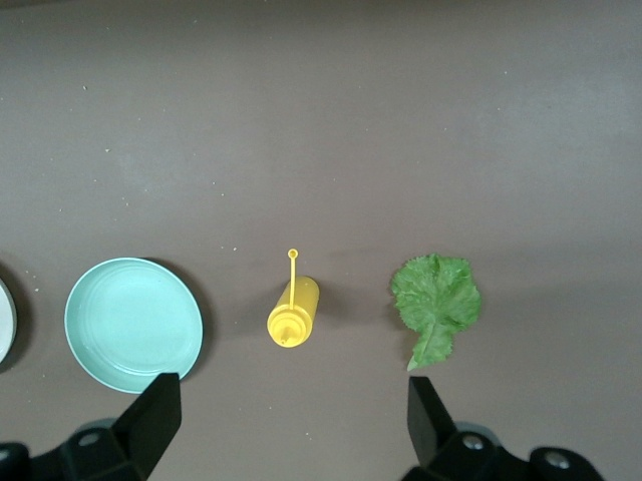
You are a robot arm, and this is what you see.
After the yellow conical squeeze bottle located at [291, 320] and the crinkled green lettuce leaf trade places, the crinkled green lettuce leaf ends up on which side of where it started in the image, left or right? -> left
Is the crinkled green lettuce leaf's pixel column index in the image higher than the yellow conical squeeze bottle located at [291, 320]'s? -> yes
